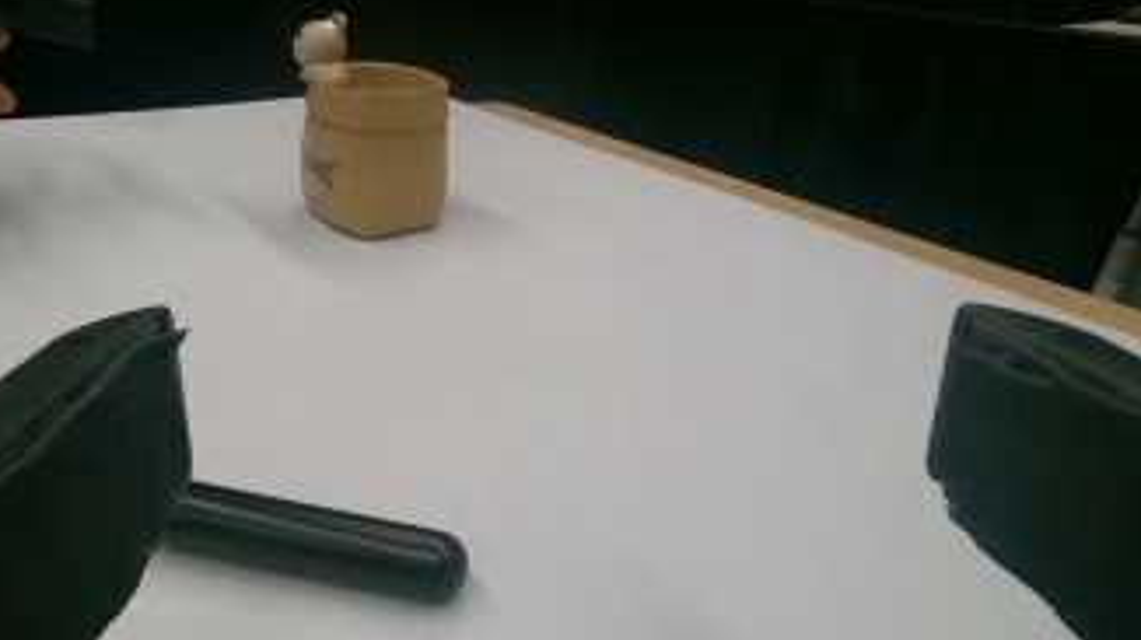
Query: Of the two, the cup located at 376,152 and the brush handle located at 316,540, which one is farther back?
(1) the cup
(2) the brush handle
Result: (1)
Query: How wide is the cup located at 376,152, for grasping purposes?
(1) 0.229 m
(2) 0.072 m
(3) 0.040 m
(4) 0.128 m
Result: (2)
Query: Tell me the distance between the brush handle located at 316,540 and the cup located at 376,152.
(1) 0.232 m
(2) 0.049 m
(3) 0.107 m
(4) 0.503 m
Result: (1)
